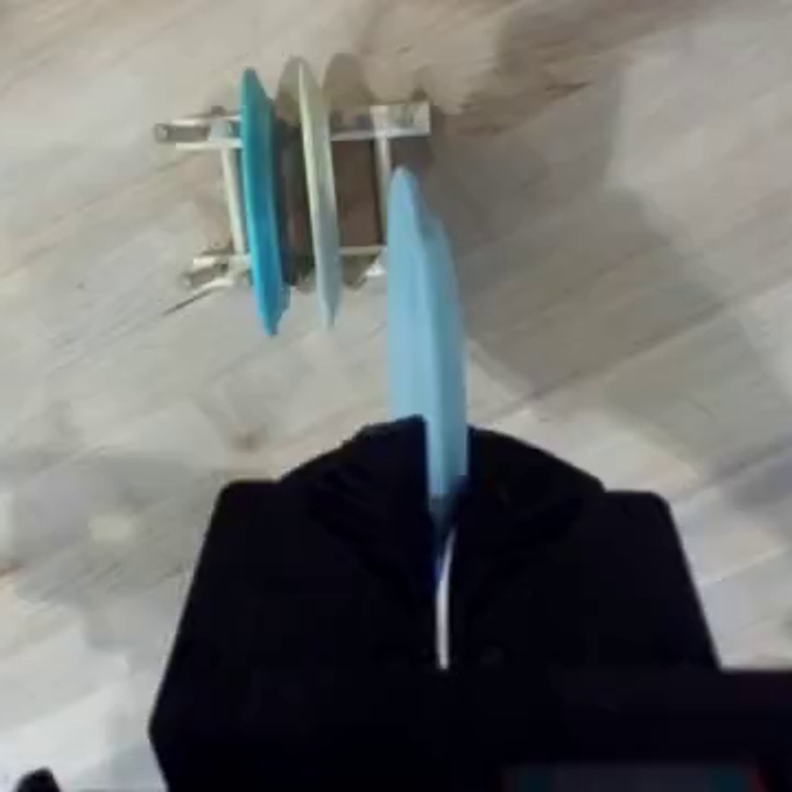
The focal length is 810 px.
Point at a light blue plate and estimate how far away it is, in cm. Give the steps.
Location: (258, 113)
Edges: (252, 71), (271, 332)
Apparent size = sqrt((271 - 252)**2 + (332 - 71)**2) = 262 px
True size ~ 10.6 cm
Depth = focal length * true size / apparent size = 810 * 10.6 / 262 = 32.8 cm
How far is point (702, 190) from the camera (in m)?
0.41
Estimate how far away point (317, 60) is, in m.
0.40
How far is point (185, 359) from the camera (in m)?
0.44
